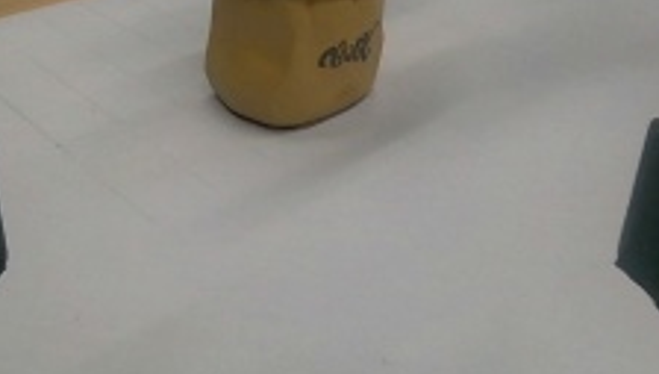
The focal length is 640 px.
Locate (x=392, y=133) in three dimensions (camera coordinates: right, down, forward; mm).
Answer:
(27, -24, 290)

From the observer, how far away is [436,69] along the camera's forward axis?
13.63 inches

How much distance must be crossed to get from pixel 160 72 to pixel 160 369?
0.19 metres

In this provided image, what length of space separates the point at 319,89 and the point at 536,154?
0.10m

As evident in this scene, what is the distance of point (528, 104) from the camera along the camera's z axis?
1.055ft

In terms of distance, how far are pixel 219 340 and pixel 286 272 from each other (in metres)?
0.04

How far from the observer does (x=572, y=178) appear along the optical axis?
0.891 ft

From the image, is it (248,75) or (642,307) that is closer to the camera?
(642,307)

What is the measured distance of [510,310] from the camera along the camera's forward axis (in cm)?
20.7

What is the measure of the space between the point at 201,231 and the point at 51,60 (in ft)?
0.55

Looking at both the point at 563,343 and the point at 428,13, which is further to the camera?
the point at 428,13

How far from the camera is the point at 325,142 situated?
0.28m

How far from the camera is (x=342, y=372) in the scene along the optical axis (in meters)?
0.18

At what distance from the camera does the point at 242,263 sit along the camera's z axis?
21.6cm

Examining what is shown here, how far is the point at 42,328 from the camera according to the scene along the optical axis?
0.608 feet

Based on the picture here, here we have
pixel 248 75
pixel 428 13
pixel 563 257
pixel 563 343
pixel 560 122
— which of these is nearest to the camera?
pixel 563 343

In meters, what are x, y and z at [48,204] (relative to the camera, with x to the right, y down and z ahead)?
(-0.106, 0.007, 0.233)

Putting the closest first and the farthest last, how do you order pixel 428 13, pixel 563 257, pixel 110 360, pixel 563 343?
pixel 110 360, pixel 563 343, pixel 563 257, pixel 428 13

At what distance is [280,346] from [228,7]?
0.483ft

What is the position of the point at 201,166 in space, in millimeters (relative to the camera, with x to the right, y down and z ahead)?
(-53, -8, 260)

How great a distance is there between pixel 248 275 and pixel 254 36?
0.347ft

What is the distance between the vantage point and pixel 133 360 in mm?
179

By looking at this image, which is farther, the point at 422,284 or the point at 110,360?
the point at 422,284
